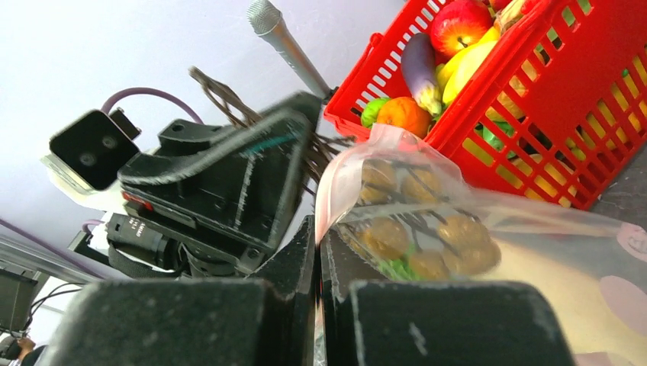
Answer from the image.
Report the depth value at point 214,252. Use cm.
About 20cm from the camera.
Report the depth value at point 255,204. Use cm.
About 18cm from the camera.
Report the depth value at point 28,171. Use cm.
About 70cm from the camera.
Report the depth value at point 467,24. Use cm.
About 42cm from the camera.
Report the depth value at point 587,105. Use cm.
About 30cm from the camera.
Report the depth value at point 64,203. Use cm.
About 73cm from the camera.
